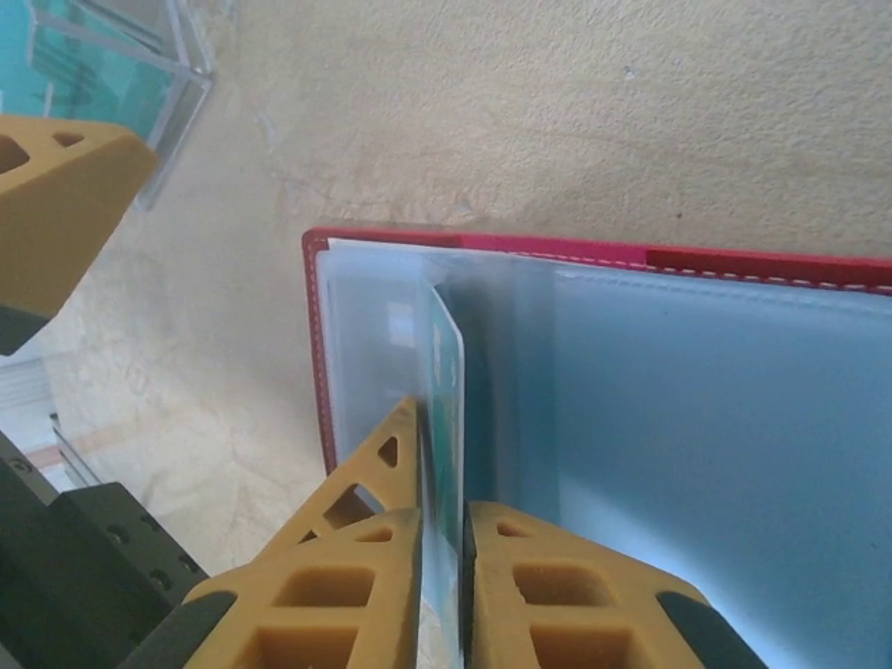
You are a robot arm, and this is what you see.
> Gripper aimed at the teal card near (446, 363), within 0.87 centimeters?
Nope.
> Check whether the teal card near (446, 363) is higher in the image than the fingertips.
Yep.
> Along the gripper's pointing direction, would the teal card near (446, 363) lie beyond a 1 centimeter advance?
Yep.
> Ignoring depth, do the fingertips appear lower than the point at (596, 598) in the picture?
Nope.
